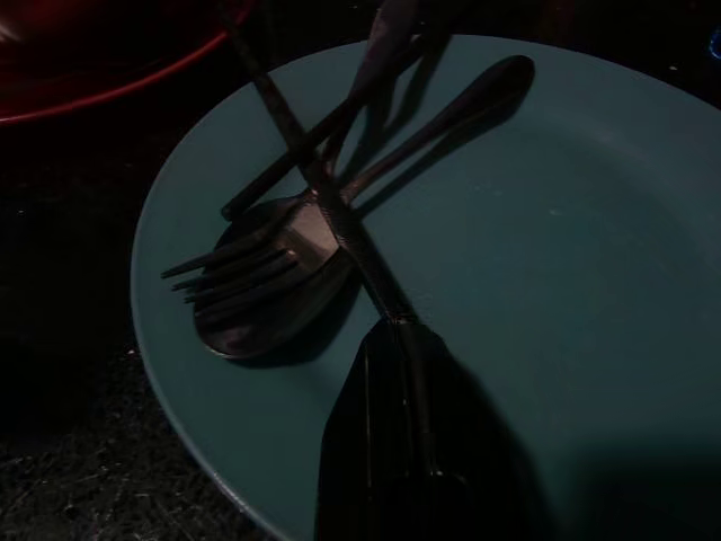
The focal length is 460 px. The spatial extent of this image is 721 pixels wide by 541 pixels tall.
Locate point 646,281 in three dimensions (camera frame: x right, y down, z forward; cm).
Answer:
(8.5, 0.6, 13.4)

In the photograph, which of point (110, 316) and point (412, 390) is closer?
point (412, 390)

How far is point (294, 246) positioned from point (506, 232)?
0.224 ft

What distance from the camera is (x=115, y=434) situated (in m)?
0.116

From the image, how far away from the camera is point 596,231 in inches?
5.77

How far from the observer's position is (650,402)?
112mm

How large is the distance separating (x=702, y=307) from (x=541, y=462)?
0.223ft

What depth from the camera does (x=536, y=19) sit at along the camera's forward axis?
24.6 centimetres

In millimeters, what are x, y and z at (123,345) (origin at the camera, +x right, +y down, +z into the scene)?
(-68, 24, 131)

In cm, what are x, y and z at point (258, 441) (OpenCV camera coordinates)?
(-2.1, 3.8, 9.7)

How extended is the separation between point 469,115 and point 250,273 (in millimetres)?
106

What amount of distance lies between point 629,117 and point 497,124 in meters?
0.049

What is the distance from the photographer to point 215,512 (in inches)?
4.13

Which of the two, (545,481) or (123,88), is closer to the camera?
(545,481)

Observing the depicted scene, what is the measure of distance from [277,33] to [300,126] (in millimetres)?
103

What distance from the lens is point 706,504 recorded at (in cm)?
9.6

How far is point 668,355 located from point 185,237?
13.8cm

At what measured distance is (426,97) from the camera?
18.6 cm

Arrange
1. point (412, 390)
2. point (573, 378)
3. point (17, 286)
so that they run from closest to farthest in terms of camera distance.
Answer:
point (412, 390)
point (573, 378)
point (17, 286)

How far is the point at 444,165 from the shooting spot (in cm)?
16.5

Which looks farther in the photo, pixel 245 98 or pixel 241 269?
pixel 245 98

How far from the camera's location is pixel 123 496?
0.108 m

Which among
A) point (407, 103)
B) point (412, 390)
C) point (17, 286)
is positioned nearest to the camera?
point (412, 390)
